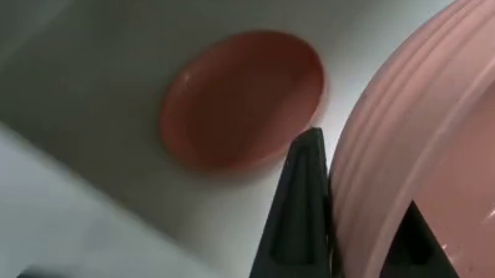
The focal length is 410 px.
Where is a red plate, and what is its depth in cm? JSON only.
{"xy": [242, 97], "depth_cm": 40.0}
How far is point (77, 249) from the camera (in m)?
0.150
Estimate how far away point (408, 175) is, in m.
0.070
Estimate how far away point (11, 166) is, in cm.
12.1
